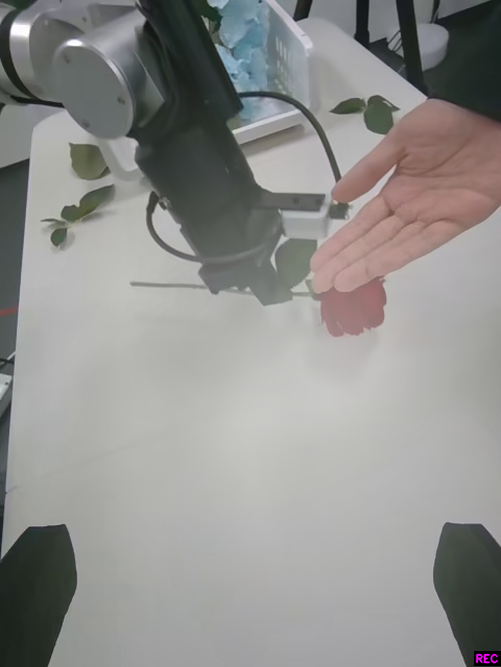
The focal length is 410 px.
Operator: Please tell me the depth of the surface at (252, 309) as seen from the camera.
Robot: Around 509 millimetres
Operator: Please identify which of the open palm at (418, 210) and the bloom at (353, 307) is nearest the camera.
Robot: The open palm
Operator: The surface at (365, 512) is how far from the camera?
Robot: Around 359 millimetres
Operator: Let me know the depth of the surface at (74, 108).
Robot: Around 301 millimetres
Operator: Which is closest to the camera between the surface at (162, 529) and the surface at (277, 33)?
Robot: The surface at (162, 529)
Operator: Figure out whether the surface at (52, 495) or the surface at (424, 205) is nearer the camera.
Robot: The surface at (424, 205)
